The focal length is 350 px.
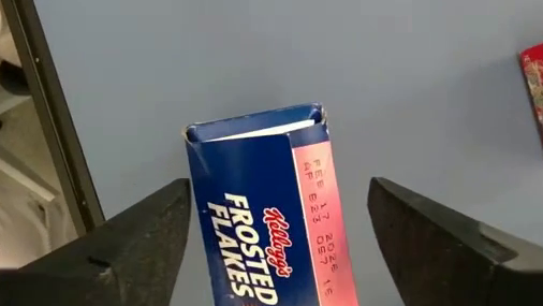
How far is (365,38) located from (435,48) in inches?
1.75

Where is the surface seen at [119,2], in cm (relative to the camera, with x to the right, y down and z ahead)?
(-9.8, -9.7, 21.5)

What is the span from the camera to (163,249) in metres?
0.082

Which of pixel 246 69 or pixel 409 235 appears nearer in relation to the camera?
pixel 409 235

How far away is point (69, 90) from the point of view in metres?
0.218

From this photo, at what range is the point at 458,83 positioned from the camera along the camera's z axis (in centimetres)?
22.3

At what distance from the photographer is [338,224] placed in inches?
3.90

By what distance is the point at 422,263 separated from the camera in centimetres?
8.2

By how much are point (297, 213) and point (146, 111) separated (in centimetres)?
15.9

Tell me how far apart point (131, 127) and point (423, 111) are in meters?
0.187

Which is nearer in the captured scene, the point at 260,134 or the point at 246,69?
the point at 260,134

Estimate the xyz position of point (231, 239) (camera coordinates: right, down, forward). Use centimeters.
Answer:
(-1.1, 2.4, 9.8)

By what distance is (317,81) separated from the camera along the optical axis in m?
0.221

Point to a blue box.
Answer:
(268, 219)

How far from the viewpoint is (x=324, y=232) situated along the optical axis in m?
0.097

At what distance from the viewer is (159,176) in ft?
0.730

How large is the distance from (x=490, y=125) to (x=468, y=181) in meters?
0.039

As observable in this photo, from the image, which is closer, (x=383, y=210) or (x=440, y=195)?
(x=383, y=210)
